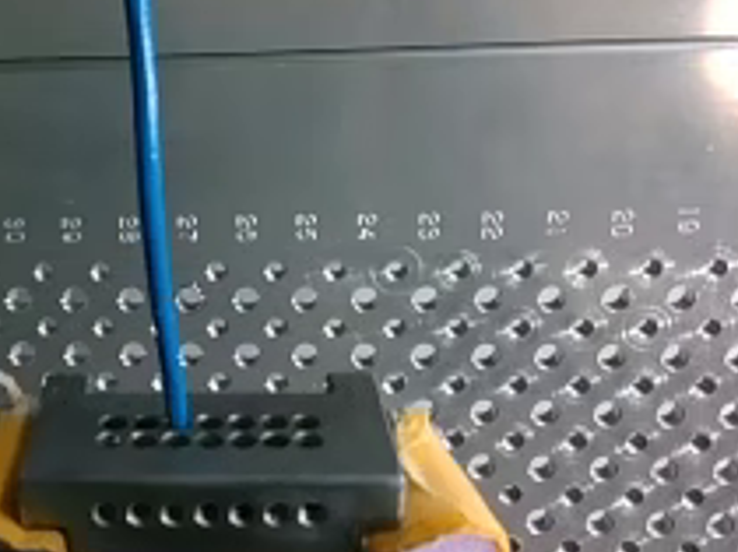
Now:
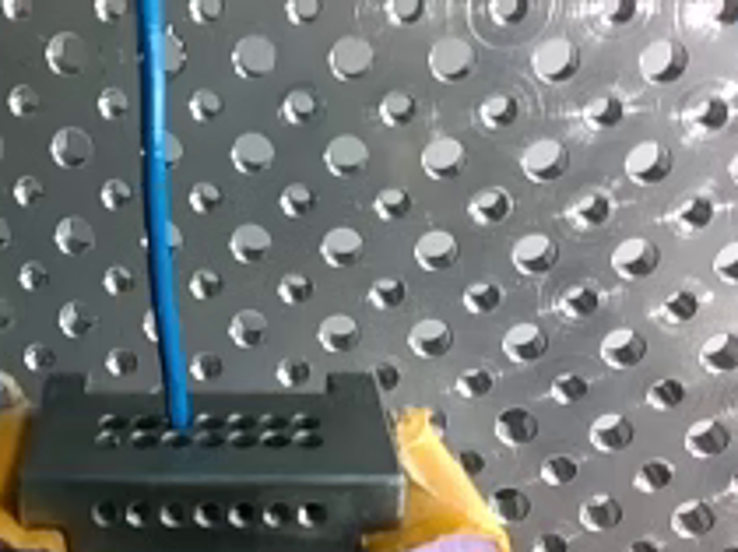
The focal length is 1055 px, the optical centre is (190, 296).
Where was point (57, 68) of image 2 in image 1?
[125, 308]
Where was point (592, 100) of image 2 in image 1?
[449, 320]
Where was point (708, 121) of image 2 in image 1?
[519, 331]
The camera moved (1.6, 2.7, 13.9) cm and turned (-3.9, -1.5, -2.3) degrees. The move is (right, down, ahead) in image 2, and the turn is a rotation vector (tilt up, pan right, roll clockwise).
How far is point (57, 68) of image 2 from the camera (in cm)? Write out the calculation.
Same point in image 1: (125, 308)
Lens distortion: small
Corrected for the turn = (125, 308) rotated by (3.9, 1.5, 2.3) degrees = (154, 234)
Parallax in y = 234 - 68 = 166 px
Pixels from centre = 234 - 296 = -62 px
Depth = (focal length * move down - pixels from centre * move ahead) / parallax = (1055 * 2.7 - (-62) * 13.9) / 166 = (2848.5 - (-861.8)) / 166 = 3710.3 / 166 = 22.4 cm
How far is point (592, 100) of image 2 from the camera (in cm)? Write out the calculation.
Same point in image 1: (449, 320)
Lens distortion: small
Corrected for the turn = (449, 320) rotated by (3.9, 1.5, 2.3) degrees = (479, 259)
Parallax in y = 259 - 100 = 159 px
Pixels from centre = 259 - 296 = -37 px
Depth = (focal length * move down - pixels from centre * move ahead) / parallax = (1055 * 2.7 - (-37) * 13.9) / 159 = (2848.5 - (-514.3)) / 159 = 3362.8 / 159 = 21.1 cm
